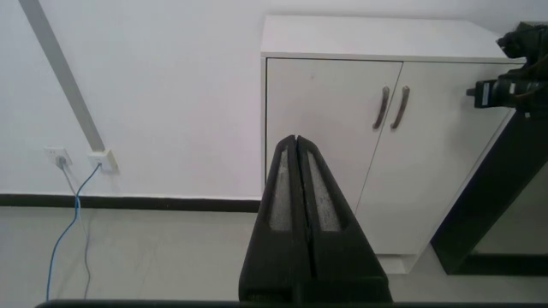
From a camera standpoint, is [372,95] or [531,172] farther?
[531,172]

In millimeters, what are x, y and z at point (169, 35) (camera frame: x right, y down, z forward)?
(-267, -314, 722)

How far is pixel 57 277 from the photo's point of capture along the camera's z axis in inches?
37.55

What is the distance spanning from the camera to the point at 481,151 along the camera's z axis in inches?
24.06

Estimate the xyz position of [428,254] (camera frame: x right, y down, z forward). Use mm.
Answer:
(573, 358, 1027)

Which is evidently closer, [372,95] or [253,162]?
[372,95]

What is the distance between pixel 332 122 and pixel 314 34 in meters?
0.175

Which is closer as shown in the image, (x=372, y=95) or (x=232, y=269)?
(x=372, y=95)

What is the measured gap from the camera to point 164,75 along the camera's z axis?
79.2 centimetres

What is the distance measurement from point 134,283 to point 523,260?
135.5 centimetres

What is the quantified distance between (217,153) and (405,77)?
650mm

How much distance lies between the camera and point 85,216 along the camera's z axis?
44.57 inches

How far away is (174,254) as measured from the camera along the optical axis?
1017 mm

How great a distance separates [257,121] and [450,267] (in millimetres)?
813

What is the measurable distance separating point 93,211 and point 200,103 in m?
0.712

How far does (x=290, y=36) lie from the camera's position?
20.89 inches

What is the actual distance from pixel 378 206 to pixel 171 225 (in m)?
0.782

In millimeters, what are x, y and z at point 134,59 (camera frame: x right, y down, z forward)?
(-376, -267, 763)

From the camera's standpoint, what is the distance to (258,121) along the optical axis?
35.03 inches

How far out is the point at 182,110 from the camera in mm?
865

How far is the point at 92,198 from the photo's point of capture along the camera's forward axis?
3.665 feet

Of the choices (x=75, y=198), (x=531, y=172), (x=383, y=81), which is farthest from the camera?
(x=75, y=198)

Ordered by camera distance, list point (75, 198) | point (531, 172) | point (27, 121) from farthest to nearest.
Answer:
1. point (75, 198)
2. point (27, 121)
3. point (531, 172)
